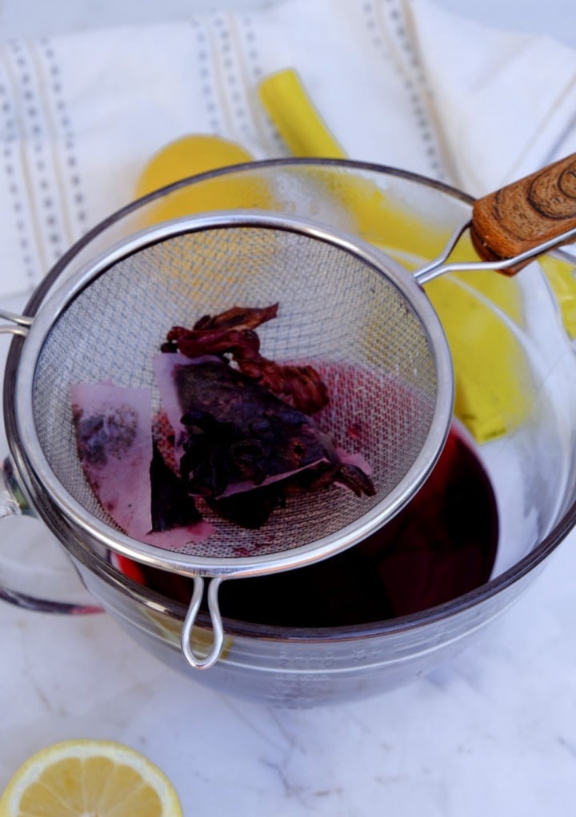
A straight line from the metal strainer rim at (230, 563) to the stainless steel mesh at (304, 329) would be one hundred fifty-one millimetres long.
The width across the stainless steel mesh at (304, 329) works out to one hundred thirty-five millimetres.
The true width of the metal strainer rim at (230, 563) is one hundred fifty-nine millimetres.
The image puts the stainless steel mesh at (304, 329) at a depth of six hundred twelve millimetres.
